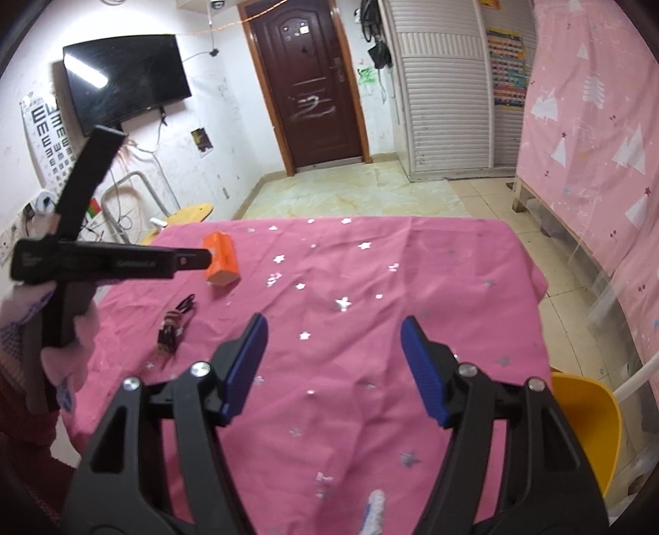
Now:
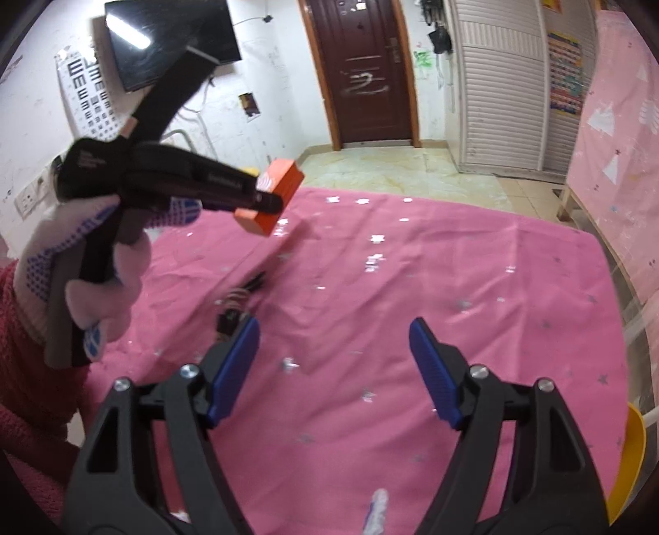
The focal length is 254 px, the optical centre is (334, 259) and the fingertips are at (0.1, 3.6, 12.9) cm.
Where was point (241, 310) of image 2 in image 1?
[175, 326]
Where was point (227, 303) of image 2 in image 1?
[166, 321]
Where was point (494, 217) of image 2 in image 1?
[390, 222]
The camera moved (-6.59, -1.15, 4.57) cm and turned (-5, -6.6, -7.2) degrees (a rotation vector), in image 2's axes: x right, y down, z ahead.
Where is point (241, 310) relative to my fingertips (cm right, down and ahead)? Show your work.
Same point in image 1: (175, 326)
Lens distortion: too large to triangulate
Depth by eye ≈ 18.7 cm
Right of the camera ≈ -7.3 cm
Down from the camera ≈ 4.0 cm
Offset = (right, down, depth) - fingertips = (-7.3, 4.0, 18.7) - (0.1, 3.6, 12.9) = (-7.4, 0.4, 5.8) cm
Between the fingers? no
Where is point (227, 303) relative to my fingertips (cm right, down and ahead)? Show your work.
Same point in image 1: (166, 321)
Lens distortion: too large to triangulate
Depth by eye ≈ 18.3 cm
Right of the camera ≈ -8.3 cm
Down from the camera ≈ 3.4 cm
Offset = (right, down, depth) - fingertips = (-8.3, 3.4, 18.3) - (0.1, 3.6, 12.9) = (-8.4, -0.2, 5.4) cm
Between the fingers? no
